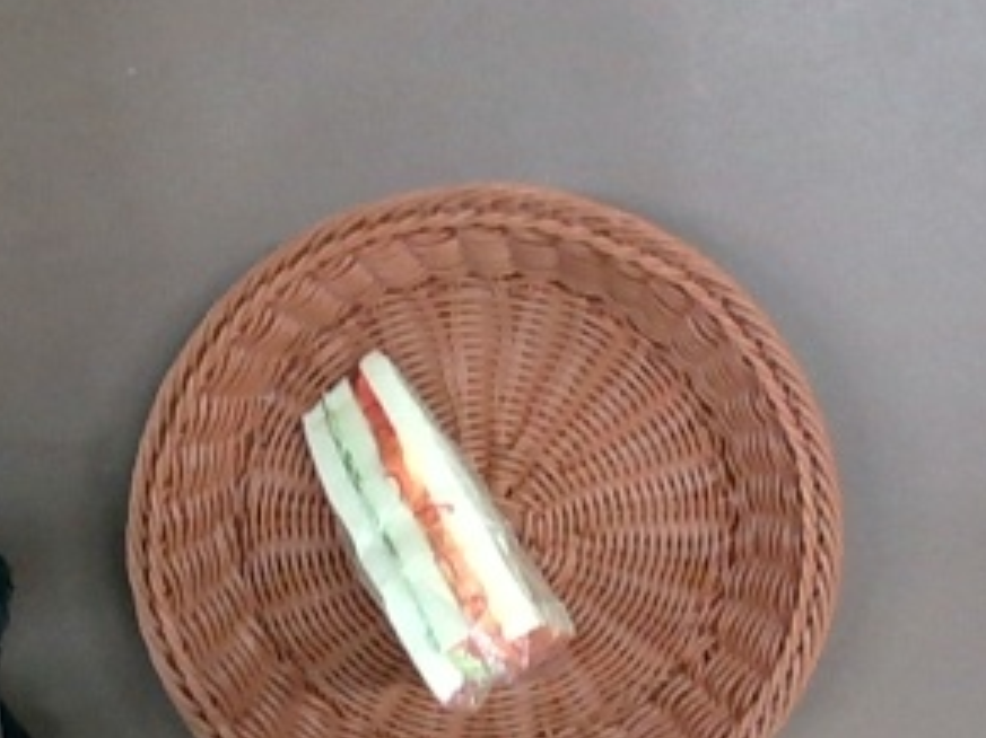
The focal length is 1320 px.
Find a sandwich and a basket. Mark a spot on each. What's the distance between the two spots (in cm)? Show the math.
Sandwich: pixel (428, 526), depth ≈ 49.9 cm
Basket: pixel (689, 729), depth ≈ 57.6 cm
Gap in the image plane ≈ 14.4 cm
Depth gap = 57.6 - 49.9 = 7.7 cm
Distance = sqrt(gap in the image plane^2 + depth gap^2) = sqrt(14.4^2 + 7.7^2) = 16.3 cm
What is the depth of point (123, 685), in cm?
60.2
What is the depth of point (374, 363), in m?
0.546
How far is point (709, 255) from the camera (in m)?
0.576
